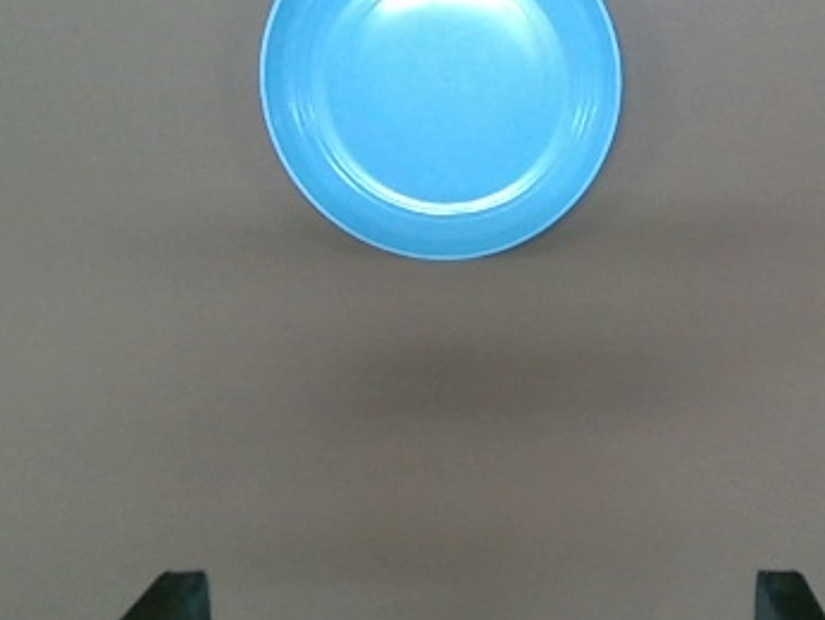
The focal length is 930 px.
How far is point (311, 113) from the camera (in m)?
0.52
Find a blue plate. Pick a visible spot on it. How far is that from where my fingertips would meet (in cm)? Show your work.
Where the fingertips would meet: pixel (485, 591), depth ≈ 16.4 cm
Blue plate: pixel (437, 46), depth ≈ 51.9 cm
Forward = object depth − fingertip depth = 51.9 − 16.4 = 35.5 cm
Right of the fingertips ≈ -4.9 cm
Down from the fingertips ≈ -17.2 cm
Straight-line distance = √(forward² + right² + down²) = √(35.5² + (-4.9)² + (-17.2)²) = 39.8 cm
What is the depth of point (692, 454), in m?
0.58
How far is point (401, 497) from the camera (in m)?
0.58
